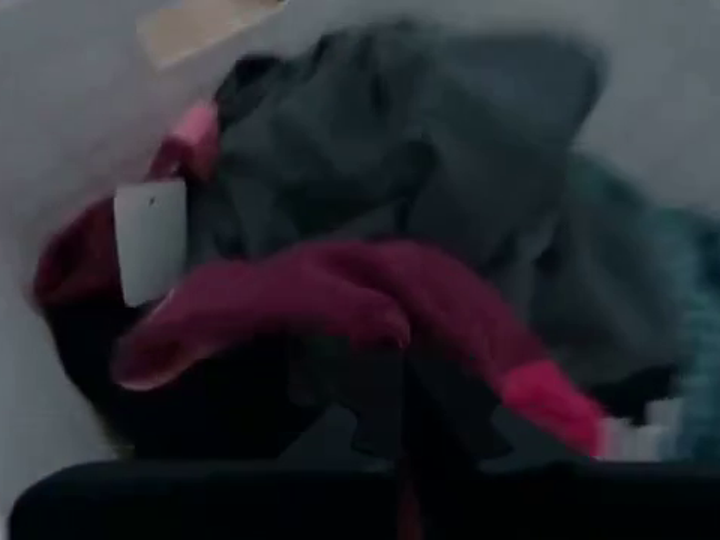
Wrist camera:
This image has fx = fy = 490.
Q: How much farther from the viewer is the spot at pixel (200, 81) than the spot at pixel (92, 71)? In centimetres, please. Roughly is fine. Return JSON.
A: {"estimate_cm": 4}
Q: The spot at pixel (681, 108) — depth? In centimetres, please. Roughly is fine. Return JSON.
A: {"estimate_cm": 23}
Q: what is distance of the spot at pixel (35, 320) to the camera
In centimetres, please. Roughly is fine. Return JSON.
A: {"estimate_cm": 19}
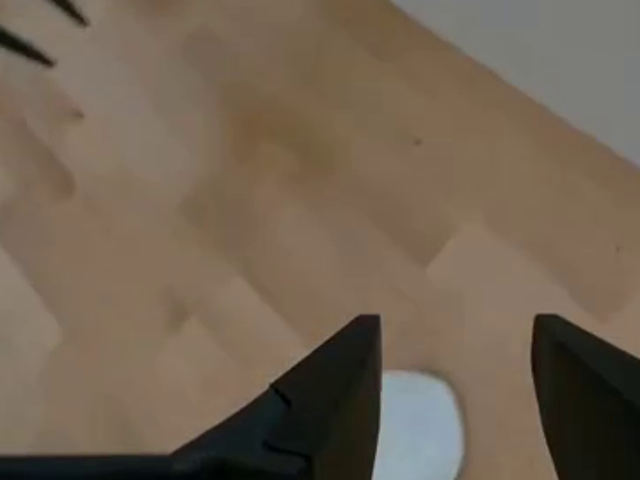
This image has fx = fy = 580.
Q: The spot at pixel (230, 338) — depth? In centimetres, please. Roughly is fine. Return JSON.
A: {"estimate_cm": 40}
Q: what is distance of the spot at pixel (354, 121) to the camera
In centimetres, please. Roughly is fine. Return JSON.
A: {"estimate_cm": 39}
